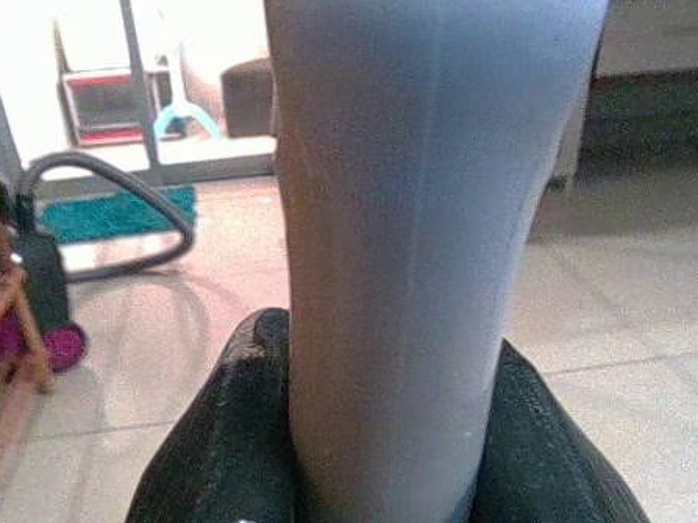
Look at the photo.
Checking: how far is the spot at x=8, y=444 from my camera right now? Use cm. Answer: 97cm
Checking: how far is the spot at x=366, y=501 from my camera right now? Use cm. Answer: 6cm
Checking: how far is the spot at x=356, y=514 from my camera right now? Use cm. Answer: 6cm
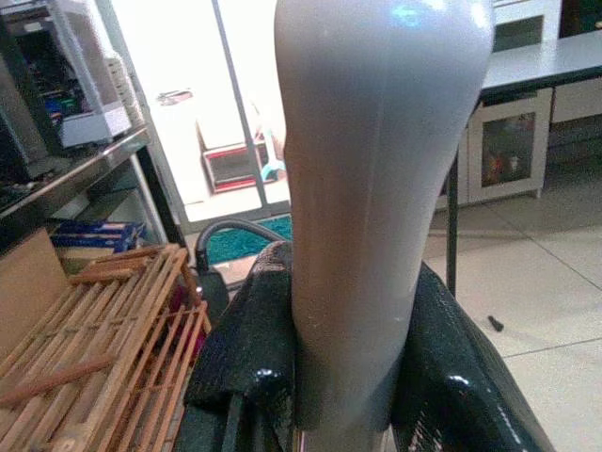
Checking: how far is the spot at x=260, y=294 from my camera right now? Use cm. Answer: 7cm
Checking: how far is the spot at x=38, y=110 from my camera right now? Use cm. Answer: 91cm
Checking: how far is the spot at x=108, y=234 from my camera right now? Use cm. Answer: 106cm
